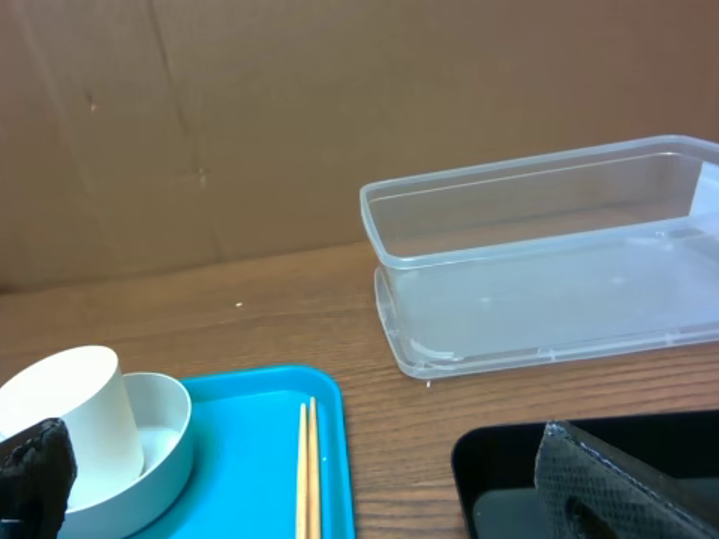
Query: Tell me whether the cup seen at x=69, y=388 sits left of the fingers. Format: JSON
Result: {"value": true}
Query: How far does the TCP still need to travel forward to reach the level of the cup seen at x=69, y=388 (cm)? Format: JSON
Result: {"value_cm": 16.2}
